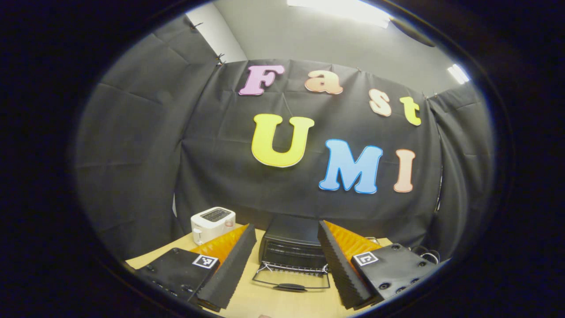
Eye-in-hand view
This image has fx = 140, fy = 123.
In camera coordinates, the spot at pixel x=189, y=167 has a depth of 0.776 meters.
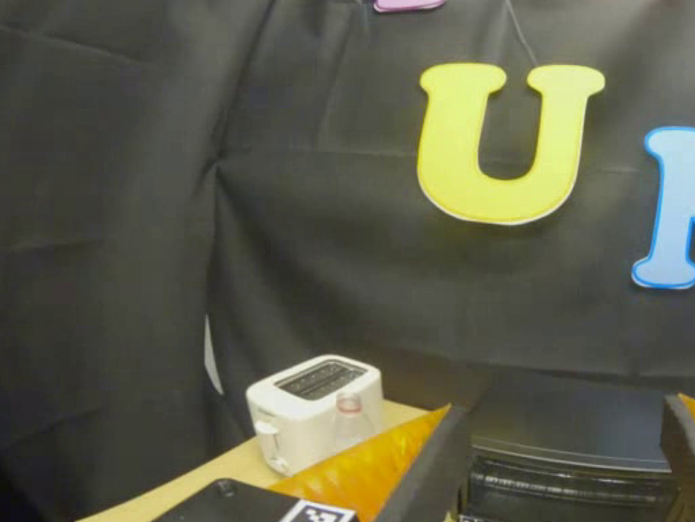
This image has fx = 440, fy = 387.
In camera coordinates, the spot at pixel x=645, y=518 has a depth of 0.383 meters.
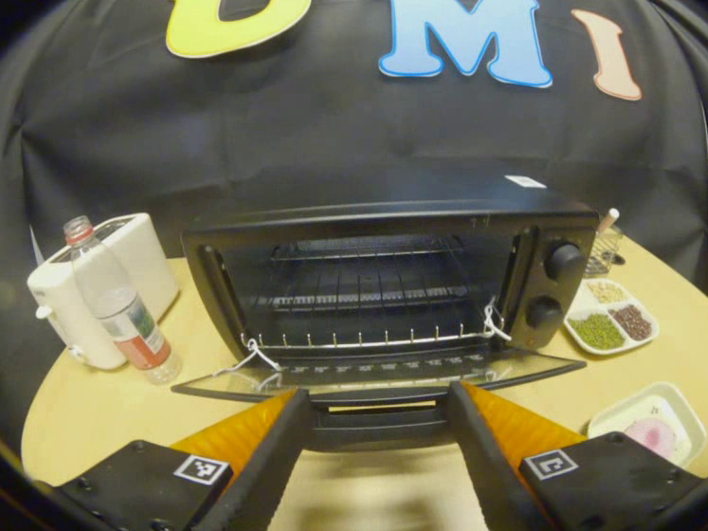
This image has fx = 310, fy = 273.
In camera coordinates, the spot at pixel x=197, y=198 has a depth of 0.523 meters.
